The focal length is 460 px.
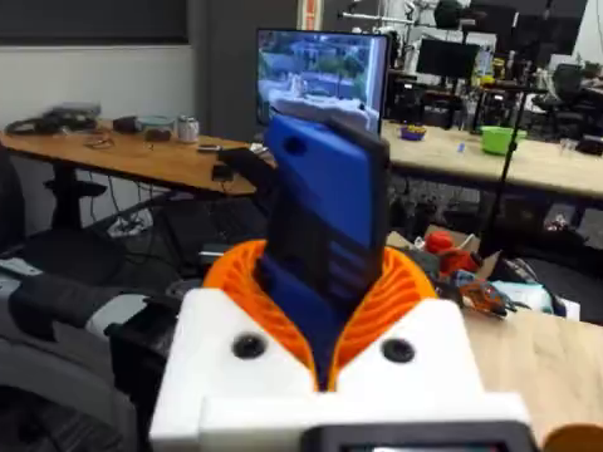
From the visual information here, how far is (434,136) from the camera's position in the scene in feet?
8.329

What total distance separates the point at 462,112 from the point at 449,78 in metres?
0.556

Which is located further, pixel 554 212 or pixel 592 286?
pixel 554 212

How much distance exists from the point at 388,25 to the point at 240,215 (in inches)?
202.86

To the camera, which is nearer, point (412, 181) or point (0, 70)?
point (0, 70)

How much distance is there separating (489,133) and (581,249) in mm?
725

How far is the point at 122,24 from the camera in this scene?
2.481 metres

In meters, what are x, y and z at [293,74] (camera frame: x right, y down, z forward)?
(-0.028, -0.525, 1.582)

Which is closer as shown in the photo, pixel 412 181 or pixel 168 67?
pixel 168 67

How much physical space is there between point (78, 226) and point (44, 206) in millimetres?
452

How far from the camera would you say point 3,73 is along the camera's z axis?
1.910 metres

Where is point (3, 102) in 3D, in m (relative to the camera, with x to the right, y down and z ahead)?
(-1.247, -0.519, 1.931)

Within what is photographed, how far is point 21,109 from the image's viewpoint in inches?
79.45

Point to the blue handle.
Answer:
(323,239)

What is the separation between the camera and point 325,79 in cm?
148.0

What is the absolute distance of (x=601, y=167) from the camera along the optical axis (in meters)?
2.212

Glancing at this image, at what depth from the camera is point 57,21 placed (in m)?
2.098

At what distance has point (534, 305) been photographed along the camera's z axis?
2.822ft
